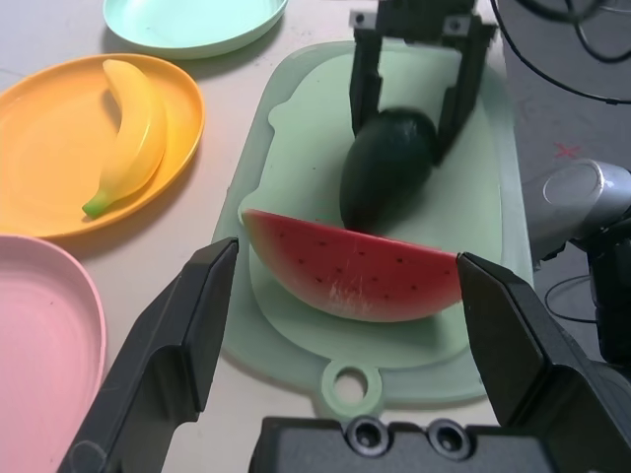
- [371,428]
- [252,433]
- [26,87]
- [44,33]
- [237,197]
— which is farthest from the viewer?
[44,33]

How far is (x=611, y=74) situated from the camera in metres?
1.429

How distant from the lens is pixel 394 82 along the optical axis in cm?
35.2

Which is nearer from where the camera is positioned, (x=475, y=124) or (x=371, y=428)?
(x=371, y=428)

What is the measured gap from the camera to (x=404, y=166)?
0.248 m

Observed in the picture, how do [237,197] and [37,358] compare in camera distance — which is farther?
[237,197]

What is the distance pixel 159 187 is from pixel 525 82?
158.4 cm

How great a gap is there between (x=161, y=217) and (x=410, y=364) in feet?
0.661

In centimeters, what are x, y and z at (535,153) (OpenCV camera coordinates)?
(72.9, -28.5, 128.9)

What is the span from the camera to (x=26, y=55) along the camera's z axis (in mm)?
403

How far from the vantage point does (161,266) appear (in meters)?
0.267

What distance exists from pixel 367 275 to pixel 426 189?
0.117 m

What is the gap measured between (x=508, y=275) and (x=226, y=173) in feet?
0.807

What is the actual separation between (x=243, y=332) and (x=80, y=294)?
4.18 inches

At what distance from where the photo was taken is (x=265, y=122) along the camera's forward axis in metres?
0.336

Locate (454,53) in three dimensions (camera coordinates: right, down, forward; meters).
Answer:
(0.130, -0.175, 0.367)

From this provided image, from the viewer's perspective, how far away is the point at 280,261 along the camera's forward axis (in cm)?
20.6

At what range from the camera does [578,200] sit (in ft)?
1.389

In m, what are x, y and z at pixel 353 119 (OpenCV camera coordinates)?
(0.028, -0.088, 0.288)

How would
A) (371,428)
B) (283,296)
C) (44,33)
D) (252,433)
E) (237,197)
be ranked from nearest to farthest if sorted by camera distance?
(371,428)
(252,433)
(283,296)
(237,197)
(44,33)

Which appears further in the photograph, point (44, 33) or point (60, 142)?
point (44, 33)

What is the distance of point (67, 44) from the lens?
409 mm

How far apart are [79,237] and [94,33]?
0.876ft
